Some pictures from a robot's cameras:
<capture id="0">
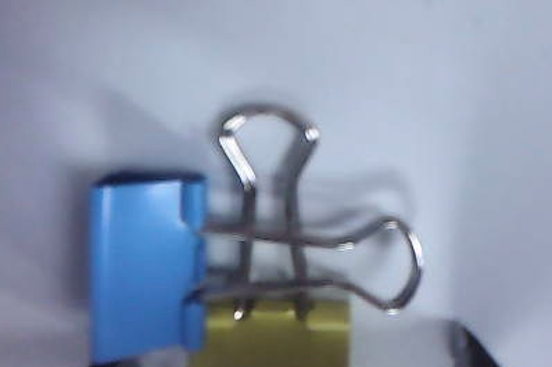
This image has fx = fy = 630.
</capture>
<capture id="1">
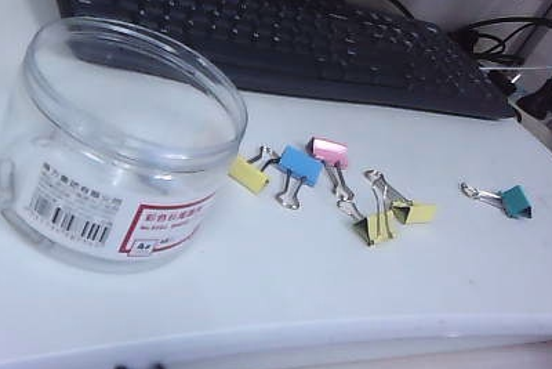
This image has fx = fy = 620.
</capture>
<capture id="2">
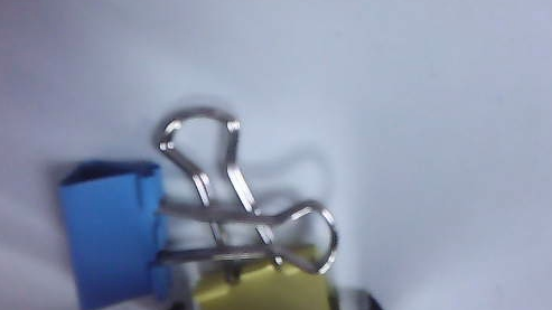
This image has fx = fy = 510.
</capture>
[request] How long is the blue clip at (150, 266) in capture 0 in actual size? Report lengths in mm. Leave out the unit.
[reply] 26
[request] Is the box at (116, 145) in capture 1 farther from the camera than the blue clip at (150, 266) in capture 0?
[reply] Yes.
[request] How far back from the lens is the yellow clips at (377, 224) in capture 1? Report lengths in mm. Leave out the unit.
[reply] 362
